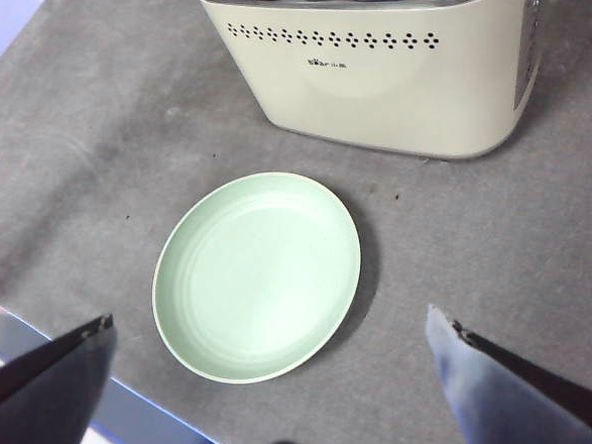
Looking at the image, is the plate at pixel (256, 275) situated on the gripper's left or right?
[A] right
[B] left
[B] left
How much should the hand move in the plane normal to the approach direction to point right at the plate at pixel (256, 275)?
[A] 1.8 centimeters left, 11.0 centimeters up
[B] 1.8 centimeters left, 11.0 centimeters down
[B] 1.8 centimeters left, 11.0 centimeters down
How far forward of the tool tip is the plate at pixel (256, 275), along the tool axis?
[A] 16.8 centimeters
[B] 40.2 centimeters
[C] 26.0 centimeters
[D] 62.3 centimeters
[C] 26.0 centimeters
